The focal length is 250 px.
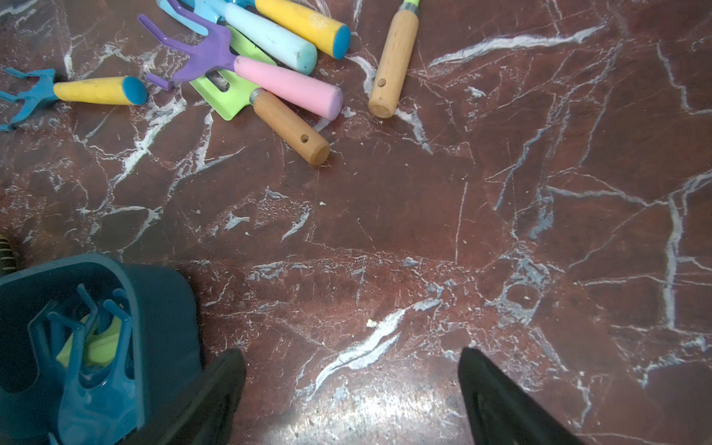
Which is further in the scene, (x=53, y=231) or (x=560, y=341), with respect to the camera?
(x=53, y=231)

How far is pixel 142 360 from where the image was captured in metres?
0.160

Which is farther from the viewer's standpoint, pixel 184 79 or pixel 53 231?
pixel 53 231

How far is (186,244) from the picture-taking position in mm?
241

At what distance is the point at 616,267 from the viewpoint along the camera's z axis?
17.3cm

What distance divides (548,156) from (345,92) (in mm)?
173

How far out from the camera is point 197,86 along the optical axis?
0.251 meters

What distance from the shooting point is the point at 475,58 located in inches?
8.31

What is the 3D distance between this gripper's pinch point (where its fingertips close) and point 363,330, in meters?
0.110

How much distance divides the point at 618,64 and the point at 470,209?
0.150 meters

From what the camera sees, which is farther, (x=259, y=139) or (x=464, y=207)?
(x=259, y=139)

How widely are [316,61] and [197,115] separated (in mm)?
134

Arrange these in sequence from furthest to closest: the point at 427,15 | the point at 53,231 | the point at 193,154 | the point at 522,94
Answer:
the point at 53,231
the point at 193,154
the point at 427,15
the point at 522,94

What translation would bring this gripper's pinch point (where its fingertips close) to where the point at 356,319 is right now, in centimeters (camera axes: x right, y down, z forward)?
(0.5, 2.5, 10.7)

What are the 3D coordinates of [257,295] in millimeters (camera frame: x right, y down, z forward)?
(-80, 63, 220)

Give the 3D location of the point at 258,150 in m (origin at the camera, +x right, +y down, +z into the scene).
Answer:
(-0.087, -0.061, 0.240)

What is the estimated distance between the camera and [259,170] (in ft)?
0.777

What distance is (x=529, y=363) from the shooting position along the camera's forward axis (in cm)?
17.6

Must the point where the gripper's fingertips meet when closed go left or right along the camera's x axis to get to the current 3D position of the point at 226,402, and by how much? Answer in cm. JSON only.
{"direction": "left", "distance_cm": 4.2}

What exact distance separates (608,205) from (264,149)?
0.912 ft

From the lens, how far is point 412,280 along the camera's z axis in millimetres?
198

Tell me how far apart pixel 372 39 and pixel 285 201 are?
0.162 m

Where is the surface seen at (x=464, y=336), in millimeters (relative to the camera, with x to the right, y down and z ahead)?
(85, 81, 186)

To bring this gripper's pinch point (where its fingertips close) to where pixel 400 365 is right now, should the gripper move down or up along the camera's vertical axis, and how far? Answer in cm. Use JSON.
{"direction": "down", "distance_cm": 5.4}

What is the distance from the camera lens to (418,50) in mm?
223

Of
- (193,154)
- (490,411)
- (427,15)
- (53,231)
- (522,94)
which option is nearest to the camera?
(490,411)

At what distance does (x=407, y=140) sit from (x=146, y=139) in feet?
0.893
